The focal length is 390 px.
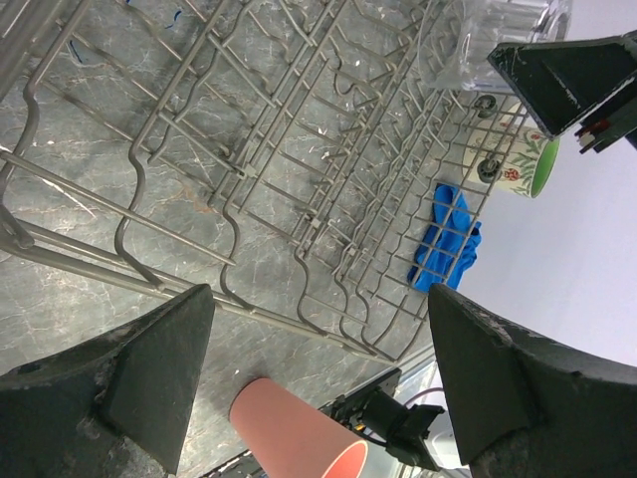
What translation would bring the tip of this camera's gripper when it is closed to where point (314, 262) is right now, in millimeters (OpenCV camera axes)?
(-9, 7, 272)

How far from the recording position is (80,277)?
0.804 feet

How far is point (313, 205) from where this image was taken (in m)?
0.389

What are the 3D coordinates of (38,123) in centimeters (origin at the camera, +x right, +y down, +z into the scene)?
(-15.0, -6.0, 20.1)

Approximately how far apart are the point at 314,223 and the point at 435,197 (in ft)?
0.908

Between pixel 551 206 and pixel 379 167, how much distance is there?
0.467 meters

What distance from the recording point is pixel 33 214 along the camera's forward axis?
21.4 cm

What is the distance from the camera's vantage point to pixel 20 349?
0.234 meters

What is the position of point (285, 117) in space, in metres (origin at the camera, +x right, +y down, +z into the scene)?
(-0.033, -0.100, 0.322)

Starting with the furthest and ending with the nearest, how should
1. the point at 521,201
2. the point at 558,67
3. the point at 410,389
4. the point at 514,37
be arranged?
the point at 410,389
the point at 521,201
the point at 514,37
the point at 558,67

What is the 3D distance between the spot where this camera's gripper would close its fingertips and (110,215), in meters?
0.169

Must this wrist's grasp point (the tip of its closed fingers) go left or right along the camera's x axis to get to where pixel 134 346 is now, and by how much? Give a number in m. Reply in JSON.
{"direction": "left", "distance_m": 0.041}

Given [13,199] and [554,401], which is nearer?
[554,401]

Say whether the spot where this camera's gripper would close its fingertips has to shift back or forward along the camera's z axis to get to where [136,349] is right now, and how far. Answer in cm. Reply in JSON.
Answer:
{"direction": "back", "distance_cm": 6.1}

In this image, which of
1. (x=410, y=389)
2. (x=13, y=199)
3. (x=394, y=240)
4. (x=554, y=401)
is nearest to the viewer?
(x=554, y=401)

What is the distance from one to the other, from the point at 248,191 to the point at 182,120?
0.082 m

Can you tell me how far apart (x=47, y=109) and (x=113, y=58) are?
45mm

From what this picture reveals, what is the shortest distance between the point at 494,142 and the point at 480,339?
561mm

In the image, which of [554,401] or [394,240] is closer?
[554,401]

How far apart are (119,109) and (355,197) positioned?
10.30 inches

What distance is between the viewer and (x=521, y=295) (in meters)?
0.781

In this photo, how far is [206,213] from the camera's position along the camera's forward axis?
11.75 inches

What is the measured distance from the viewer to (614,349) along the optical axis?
2.252 feet

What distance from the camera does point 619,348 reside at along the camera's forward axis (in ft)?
2.237

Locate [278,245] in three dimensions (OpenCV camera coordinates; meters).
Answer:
(-0.044, 0.007, 0.371)

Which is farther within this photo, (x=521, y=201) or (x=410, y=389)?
(x=410, y=389)

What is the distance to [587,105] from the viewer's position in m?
0.242
